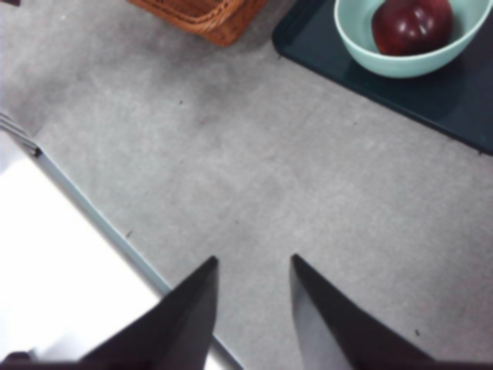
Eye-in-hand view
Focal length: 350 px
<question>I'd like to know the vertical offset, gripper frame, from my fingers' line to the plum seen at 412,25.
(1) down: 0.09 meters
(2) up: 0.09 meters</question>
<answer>2</answer>
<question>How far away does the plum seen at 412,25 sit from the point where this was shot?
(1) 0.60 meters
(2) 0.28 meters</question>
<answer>2</answer>
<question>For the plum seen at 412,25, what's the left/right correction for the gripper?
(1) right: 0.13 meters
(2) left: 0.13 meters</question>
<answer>1</answer>
